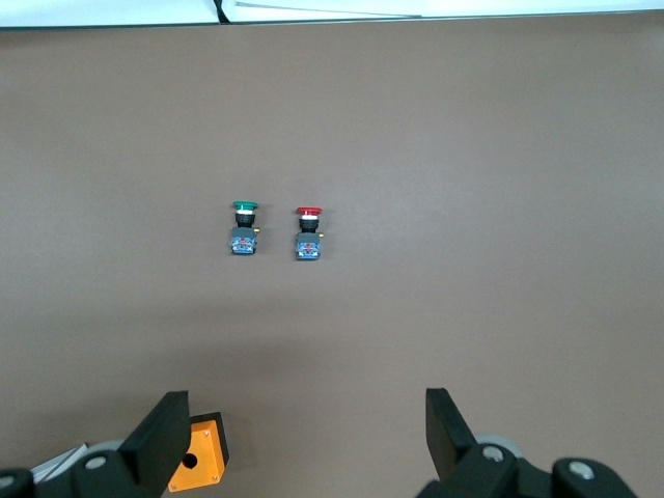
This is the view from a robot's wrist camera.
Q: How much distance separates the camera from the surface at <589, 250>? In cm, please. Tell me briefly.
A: From the lens, the surface at <589, 250> is about 64.1 cm away.
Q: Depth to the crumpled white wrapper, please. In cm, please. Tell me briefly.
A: The camera can't see the crumpled white wrapper from here.
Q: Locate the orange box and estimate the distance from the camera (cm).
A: <199, 454>, 56.3 cm
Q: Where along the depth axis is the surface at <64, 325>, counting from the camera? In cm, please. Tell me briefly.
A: From where the picture was taken, the surface at <64, 325> is about 61.4 cm away.
